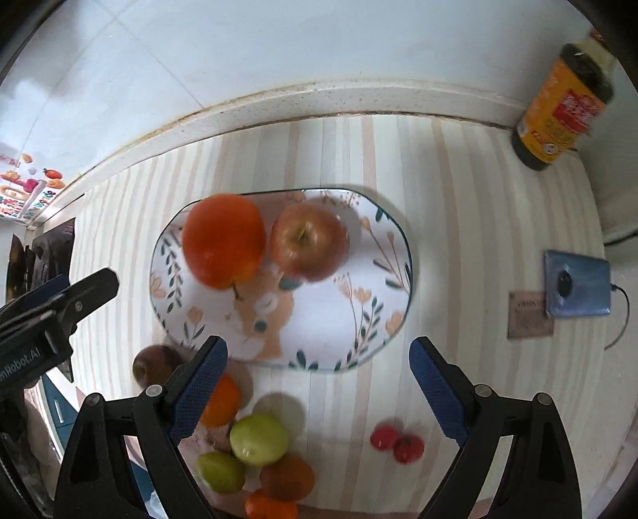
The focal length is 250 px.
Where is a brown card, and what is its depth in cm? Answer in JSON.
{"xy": [528, 309], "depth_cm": 18.3}
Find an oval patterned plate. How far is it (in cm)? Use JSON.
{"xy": [333, 323], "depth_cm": 21.5}
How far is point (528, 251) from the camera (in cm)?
19.0
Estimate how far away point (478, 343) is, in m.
0.193
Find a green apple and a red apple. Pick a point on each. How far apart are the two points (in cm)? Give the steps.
Green apple: at (258, 438), depth ≈ 17.1 cm
Red apple: at (309, 236), depth ≈ 16.8 cm
Gap across the image ≈ 17.2 cm
Depth gap = 17.1 - 16.8 = 0.3 cm
Total distance = √(gap across the image² + depth gap²) = √(17.2² + 0.3²) = 17.2 cm
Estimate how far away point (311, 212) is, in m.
0.171
